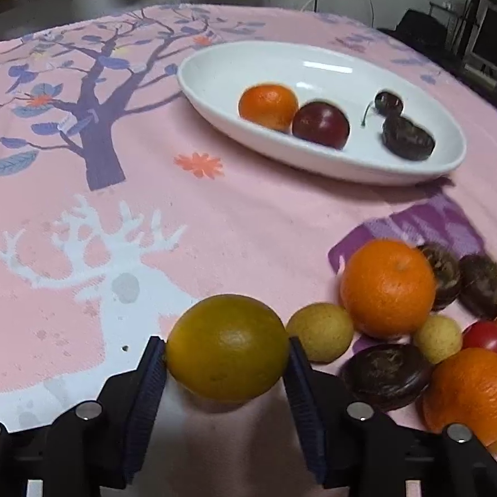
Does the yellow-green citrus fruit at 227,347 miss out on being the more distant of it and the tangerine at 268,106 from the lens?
Yes
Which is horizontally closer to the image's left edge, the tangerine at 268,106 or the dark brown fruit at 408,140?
The tangerine
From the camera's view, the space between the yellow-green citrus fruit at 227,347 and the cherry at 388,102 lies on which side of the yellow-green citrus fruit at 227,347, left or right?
Right
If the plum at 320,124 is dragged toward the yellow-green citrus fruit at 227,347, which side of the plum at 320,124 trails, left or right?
Right
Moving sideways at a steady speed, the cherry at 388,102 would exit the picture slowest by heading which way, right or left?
Left
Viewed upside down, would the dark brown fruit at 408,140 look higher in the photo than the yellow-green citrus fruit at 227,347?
No
